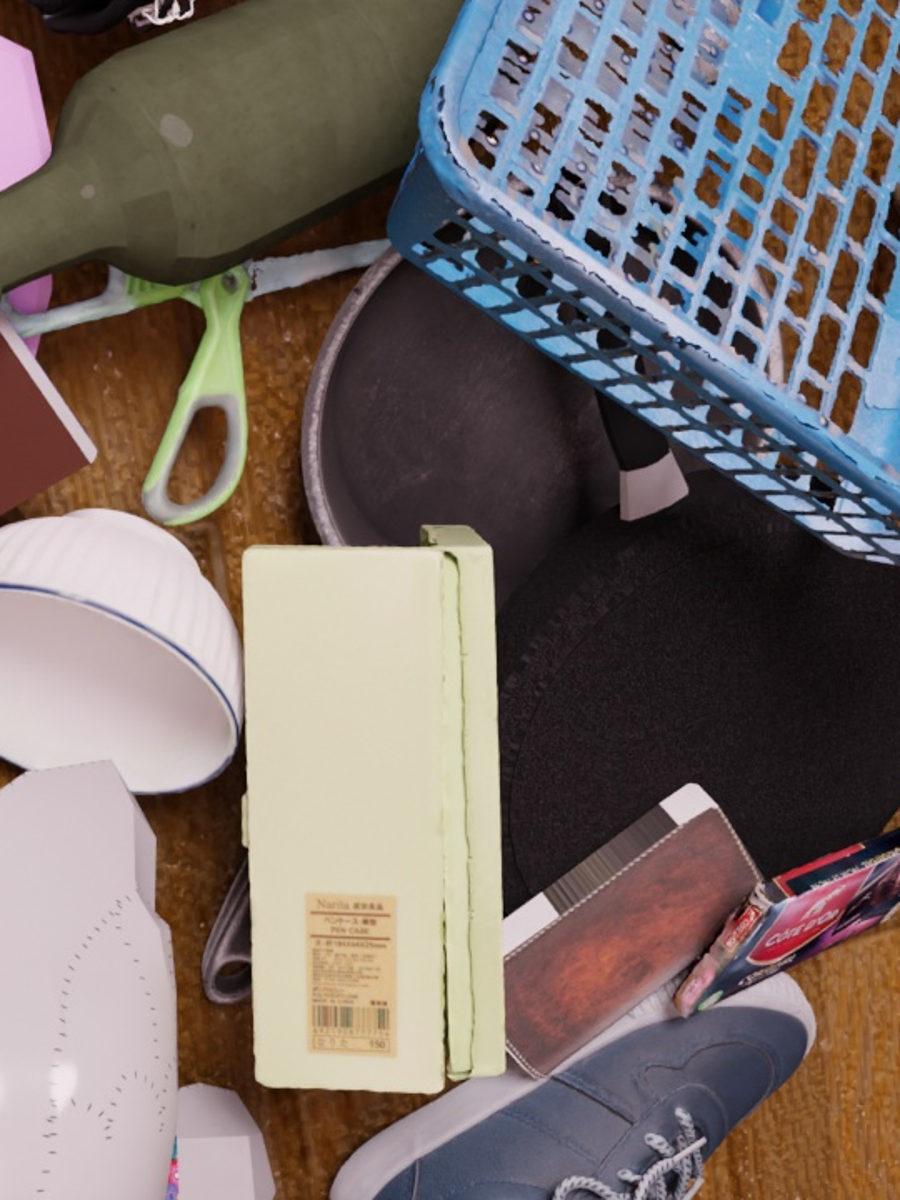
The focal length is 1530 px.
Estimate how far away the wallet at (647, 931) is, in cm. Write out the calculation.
Edge pixels: (505, 1035), (746, 849)
True span ~ 12.1 cm
Apparent span = sqrt((746 - 505)**2 + (1035 - 849)**2) = 304 px
Depth = focal length * true span / apparent span = 1530 * 12.1 / 304 = 60.9 cm
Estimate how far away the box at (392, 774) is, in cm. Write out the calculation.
Edge pixels: (363, 549), (377, 1092)
True span ~ 19.0 cm
Apparent span = sqrt((377 - 363)**2 + (1092 - 549)**2) = 543 px
Depth = focal length * true span / apparent span = 1530 * 19.0 / 543 = 53.5 cm
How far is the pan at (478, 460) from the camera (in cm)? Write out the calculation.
Edge pixels: (689, 459), (210, 1001)
True span ~ 27.7 cm
Apparent span = sqrt((689 - 210)**2 + (1001 - 459)**2) = 723 px
Depth = focal length * true span / apparent span = 1530 * 27.7 / 723 = 58.6 cm
